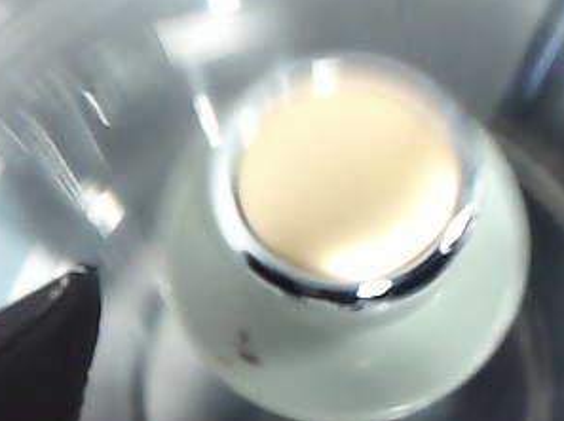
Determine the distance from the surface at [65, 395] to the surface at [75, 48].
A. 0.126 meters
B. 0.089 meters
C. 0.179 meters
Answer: A
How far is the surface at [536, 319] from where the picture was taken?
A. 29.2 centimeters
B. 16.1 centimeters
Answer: A
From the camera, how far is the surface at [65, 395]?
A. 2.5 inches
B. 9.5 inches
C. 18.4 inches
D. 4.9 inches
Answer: D
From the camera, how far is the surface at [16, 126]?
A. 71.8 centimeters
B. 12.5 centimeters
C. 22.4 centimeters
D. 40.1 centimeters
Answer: C
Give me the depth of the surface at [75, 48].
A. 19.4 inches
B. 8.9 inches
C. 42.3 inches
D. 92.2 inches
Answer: B
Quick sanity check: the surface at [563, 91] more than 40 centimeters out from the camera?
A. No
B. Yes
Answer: A
